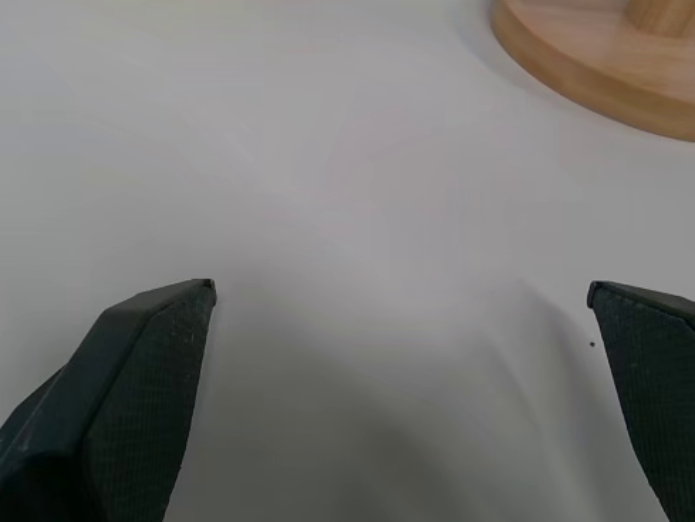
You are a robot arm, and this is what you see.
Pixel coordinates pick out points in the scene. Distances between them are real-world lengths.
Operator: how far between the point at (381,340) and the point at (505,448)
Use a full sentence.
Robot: The vector from the point at (381,340) to the point at (505,448) has a length of 3 cm.
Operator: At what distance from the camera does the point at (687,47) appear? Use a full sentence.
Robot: The point at (687,47) has a depth from the camera of 20 cm.
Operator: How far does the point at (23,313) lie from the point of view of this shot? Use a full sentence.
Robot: The distance from the camera to the point at (23,313) is 11 cm.
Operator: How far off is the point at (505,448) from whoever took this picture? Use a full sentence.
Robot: The distance between the lens and the point at (505,448) is 10 cm.
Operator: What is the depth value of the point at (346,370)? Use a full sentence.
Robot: From where the picture was taken, the point at (346,370) is about 11 cm away.
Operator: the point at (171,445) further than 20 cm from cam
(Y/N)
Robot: N
